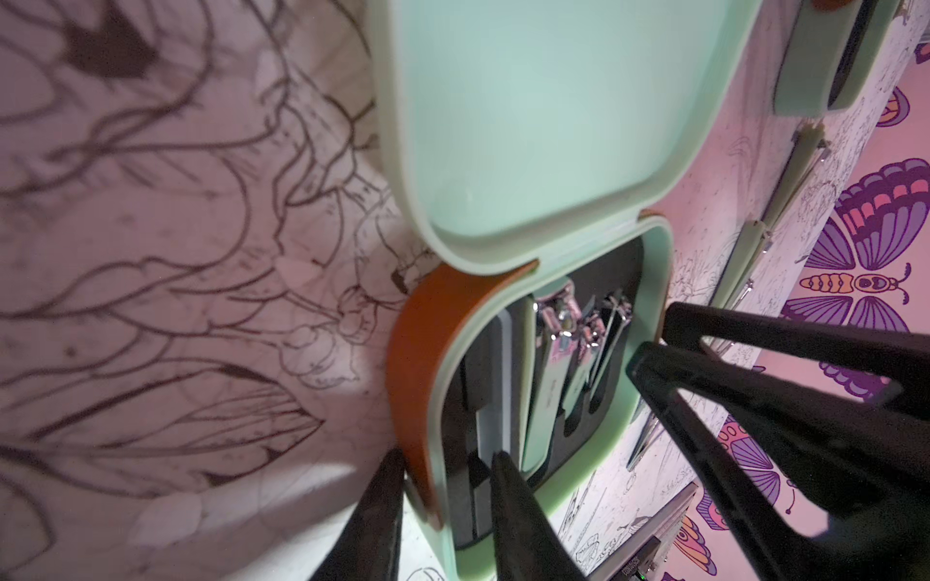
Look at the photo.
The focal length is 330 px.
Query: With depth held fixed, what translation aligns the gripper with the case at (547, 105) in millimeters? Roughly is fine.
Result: 17 mm to the right and 89 mm up should do it.
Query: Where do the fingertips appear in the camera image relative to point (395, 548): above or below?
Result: In the camera image, the fingertips are above point (395, 548).
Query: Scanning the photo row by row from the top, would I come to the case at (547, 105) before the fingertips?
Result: Yes.
